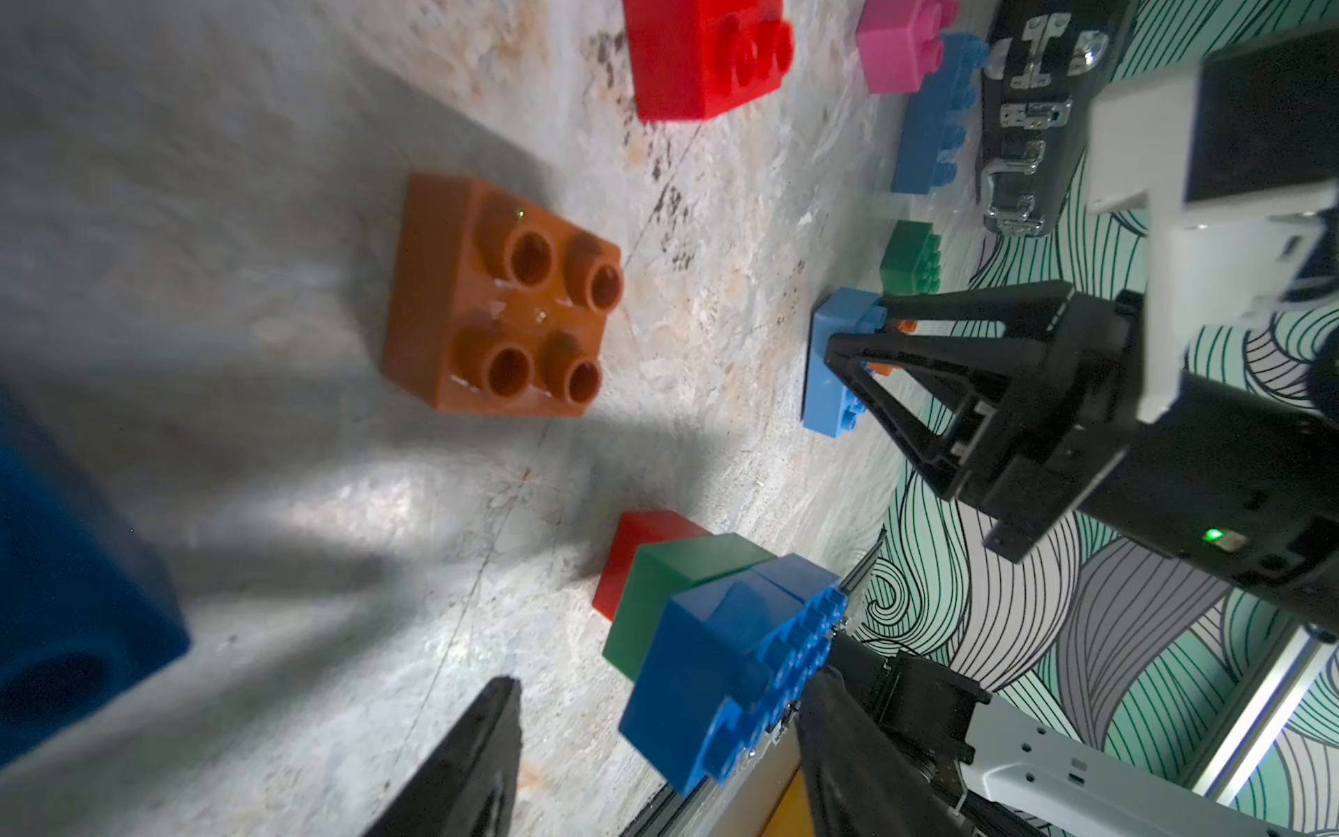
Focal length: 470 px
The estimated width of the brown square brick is 3.7 centimeters.
